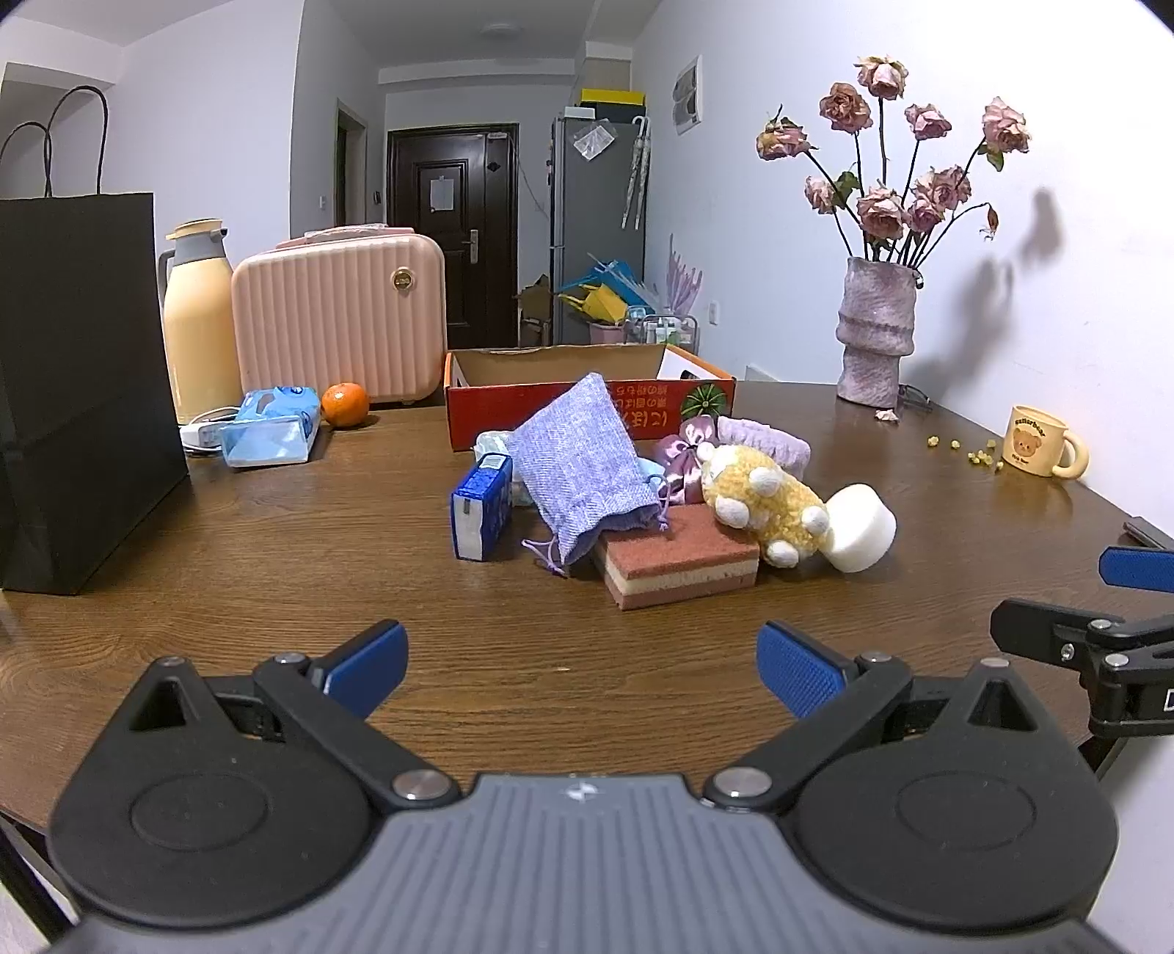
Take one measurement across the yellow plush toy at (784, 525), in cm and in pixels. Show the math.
Actual size ~ 5.9 cm
Edge pixels: (772, 565), (799, 481)
Size in the image = sqrt((799 - 772)**2 + (565 - 481)**2) = 88 px
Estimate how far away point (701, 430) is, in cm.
44.3
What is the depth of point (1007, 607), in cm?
13.9
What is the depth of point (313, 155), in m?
2.445
